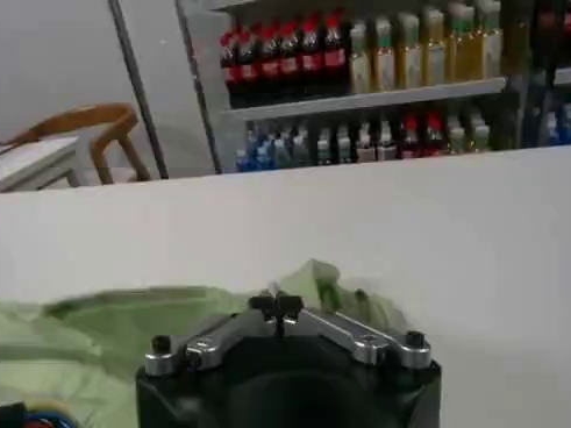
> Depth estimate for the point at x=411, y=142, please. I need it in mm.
I'd estimate 1278 millimetres.
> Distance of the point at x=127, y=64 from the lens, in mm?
Depth: 1935 millimetres.
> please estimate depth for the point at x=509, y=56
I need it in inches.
Maybe 43.7 inches.
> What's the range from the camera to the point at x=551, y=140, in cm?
It's about 119.8 centimetres away.
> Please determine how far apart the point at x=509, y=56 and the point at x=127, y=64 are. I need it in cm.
Just about 168.9 centimetres.
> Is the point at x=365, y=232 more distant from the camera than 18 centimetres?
Yes
